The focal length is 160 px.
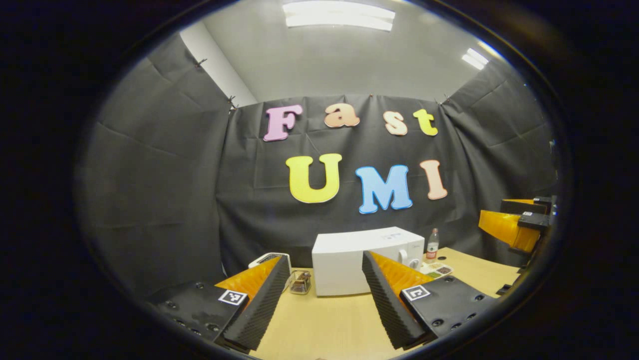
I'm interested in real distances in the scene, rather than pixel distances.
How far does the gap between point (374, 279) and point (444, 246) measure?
3.844 ft

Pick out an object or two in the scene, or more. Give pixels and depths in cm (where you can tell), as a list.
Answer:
- pale wooden table (319, 325)
- boxy white microwave oven (343, 265): 50.1 cm

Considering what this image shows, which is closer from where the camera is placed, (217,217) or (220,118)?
(217,217)

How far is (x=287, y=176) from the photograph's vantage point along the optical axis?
3.201 ft

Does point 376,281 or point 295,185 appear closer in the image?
point 376,281

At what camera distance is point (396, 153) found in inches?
39.36

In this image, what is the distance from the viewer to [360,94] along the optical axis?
44.91 inches

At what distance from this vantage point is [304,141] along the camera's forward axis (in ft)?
3.47

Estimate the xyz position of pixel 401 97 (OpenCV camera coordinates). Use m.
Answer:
(0.742, -0.881, 1.116)

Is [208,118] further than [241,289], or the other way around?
[208,118]

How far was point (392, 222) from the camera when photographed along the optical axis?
904 mm

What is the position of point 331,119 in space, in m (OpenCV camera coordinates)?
(0.088, -0.539, 1.098)

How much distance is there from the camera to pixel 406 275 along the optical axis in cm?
8.3

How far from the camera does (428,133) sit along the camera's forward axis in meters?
1.03

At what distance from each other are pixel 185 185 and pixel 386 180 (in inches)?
48.56

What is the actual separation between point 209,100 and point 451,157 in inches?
78.22

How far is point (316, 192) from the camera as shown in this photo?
3.102 ft

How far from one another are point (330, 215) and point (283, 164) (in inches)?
18.28
